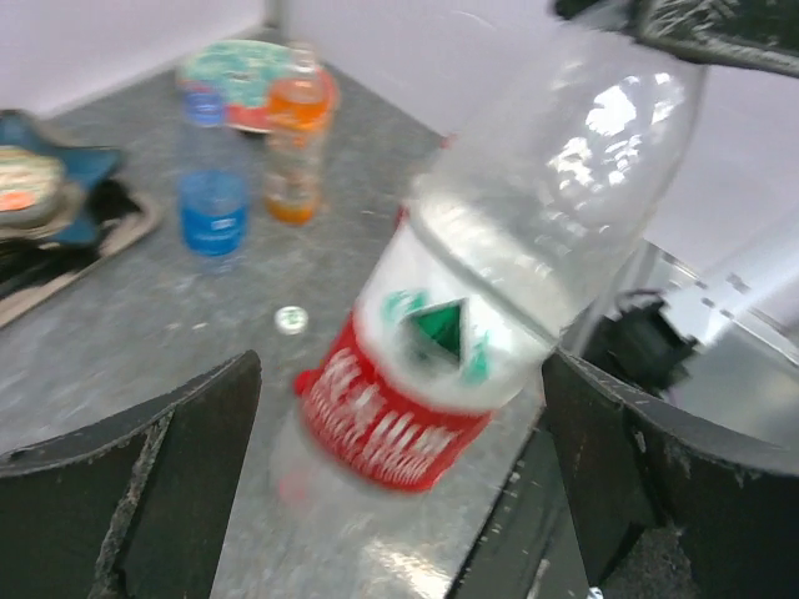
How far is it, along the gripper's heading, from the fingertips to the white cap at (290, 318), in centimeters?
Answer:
24.6
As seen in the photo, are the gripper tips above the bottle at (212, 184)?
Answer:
No
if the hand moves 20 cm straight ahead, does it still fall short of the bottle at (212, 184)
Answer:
Yes
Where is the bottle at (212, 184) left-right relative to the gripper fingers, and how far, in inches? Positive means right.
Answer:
-6.9
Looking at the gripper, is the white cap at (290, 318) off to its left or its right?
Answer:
left
